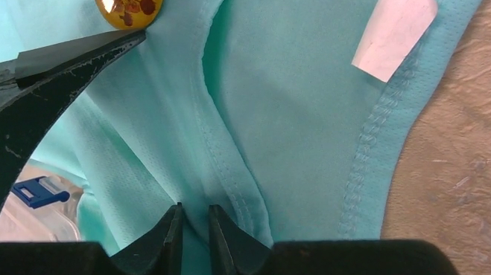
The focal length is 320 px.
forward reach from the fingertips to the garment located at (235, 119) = 2.3cm
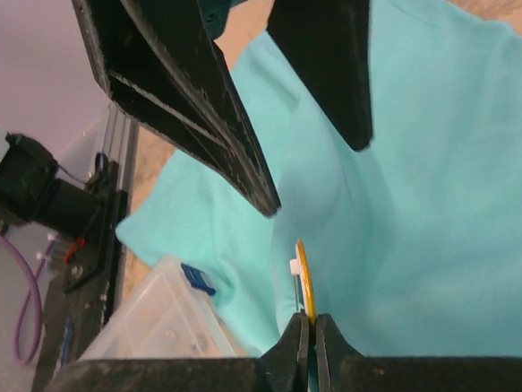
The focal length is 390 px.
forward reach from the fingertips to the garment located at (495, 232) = 6.8cm
